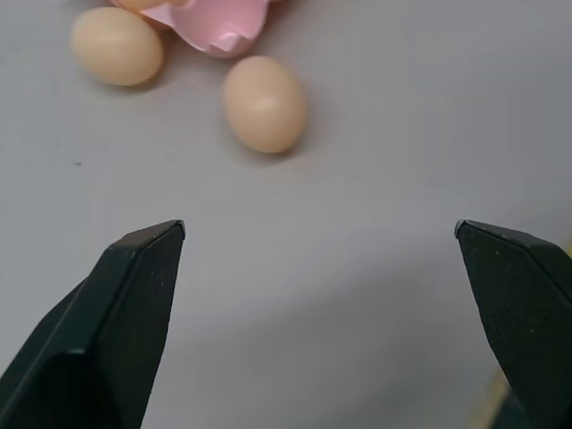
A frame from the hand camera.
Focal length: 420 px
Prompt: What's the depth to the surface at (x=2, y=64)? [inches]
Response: 9.8

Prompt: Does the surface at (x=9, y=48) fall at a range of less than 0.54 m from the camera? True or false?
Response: true

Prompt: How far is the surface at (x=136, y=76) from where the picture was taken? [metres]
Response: 0.215

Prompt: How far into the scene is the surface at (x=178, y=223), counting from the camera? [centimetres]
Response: 9.6

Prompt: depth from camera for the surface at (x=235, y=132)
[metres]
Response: 0.192

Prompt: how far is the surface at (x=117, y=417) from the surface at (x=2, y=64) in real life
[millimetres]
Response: 267

